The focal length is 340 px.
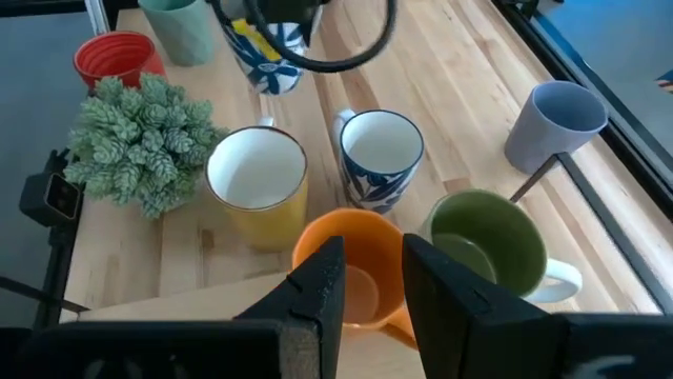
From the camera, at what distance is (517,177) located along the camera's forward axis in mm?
469

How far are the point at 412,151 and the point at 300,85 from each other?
10.33 inches

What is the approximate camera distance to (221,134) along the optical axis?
36.6cm

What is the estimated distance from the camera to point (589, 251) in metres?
0.415

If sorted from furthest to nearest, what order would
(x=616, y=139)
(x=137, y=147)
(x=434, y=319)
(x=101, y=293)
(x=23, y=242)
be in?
1. (x=23, y=242)
2. (x=616, y=139)
3. (x=101, y=293)
4. (x=137, y=147)
5. (x=434, y=319)

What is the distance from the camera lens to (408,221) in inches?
16.65

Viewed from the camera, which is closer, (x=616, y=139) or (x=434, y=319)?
(x=434, y=319)

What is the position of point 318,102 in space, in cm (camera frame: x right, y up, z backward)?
(-3.8, 13.3, -52.2)

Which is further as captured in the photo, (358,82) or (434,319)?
(358,82)

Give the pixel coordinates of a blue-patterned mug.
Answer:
(276, 78)

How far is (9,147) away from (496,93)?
6.341ft

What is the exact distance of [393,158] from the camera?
14.64 inches

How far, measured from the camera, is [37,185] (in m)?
0.356

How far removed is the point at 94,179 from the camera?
0.311m

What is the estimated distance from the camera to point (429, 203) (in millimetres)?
438

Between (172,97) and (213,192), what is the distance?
134 mm

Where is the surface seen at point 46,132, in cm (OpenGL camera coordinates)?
(-134.4, 26.3, -153.5)

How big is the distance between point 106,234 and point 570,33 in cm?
276.9
